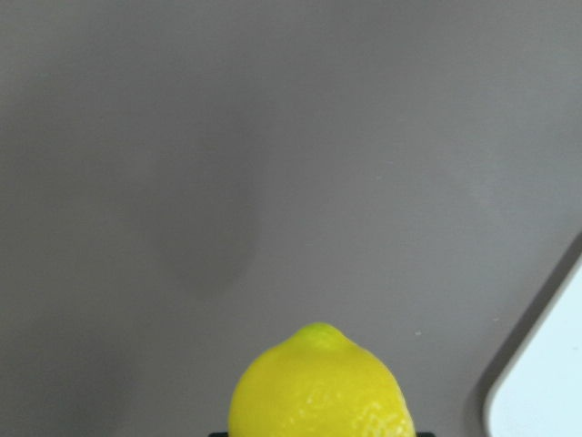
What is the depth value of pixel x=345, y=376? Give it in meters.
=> Roughly 0.138 m
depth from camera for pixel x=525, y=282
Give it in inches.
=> Roughly 13.4 in
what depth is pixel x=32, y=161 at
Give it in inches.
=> Roughly 10.1 in
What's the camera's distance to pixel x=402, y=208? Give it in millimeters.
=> Roughly 317 mm
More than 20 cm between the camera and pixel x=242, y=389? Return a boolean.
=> False
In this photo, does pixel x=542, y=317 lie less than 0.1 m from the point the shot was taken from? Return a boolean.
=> False
